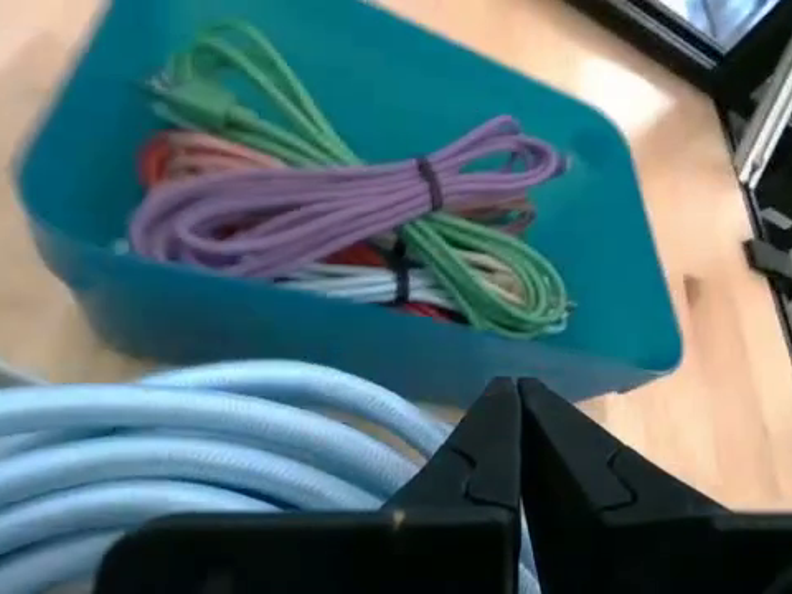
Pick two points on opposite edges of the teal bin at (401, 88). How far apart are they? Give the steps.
Real span ≈ 19.2 cm
Edges: (29, 146), (651, 239)
Apparent span = sqrt((651 - 29)^2 + (239 - 146)^2) = 629 px
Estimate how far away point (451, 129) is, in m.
0.221
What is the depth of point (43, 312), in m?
0.155
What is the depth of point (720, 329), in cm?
32.3
